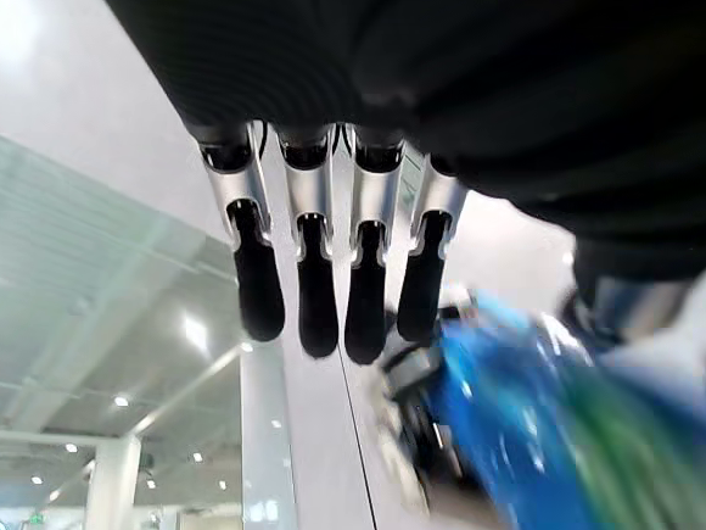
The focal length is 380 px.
Who's farther from the camera here, the spot at (634, 161) or the spot at (623, 303)?
Answer: the spot at (623, 303)
Who's farther from the camera here, the spot at (665, 448) or the spot at (415, 139)?
Answer: the spot at (665, 448)
Who's farther from the camera here, the spot at (197, 117) or the spot at (594, 314)?
Answer: the spot at (594, 314)
What is the depth value of the spot at (393, 39), in m?
Answer: about 0.058 m
Report the point-to-point distance between the spot at (197, 117) and the spot at (594, 314). Answer in m.
Answer: about 0.186 m
